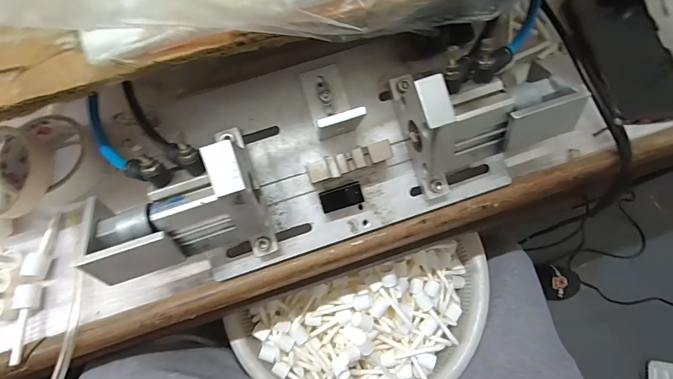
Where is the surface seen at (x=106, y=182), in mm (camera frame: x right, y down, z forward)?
(-239, -8, 360)

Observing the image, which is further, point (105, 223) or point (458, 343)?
point (458, 343)

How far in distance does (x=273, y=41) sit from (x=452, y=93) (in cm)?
13.3

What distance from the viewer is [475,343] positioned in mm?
444

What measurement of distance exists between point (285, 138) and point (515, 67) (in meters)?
0.246

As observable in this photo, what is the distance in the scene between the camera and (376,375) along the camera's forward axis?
463 mm

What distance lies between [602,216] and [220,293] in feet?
3.785

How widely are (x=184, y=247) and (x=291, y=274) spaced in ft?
0.316

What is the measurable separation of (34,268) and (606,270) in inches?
52.07

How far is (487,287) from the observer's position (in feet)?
1.527

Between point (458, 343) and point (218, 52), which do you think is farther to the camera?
point (458, 343)

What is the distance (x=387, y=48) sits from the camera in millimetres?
305

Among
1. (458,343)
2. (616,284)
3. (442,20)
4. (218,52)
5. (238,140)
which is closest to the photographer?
(218,52)

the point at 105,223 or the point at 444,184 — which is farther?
the point at 444,184

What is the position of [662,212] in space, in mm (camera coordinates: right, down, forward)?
(996, 72, 1057)

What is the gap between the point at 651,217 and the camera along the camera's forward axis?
3.528 feet

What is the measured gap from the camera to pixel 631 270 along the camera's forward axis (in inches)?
41.07

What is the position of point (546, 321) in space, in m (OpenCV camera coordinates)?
(0.282, 0.177, 0.464)

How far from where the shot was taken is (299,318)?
0.451 m

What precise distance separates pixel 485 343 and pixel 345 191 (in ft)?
0.998

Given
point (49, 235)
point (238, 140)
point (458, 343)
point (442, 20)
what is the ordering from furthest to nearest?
point (458, 343)
point (49, 235)
point (238, 140)
point (442, 20)

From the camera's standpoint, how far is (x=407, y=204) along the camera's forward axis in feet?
1.025

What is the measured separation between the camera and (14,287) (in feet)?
1.007
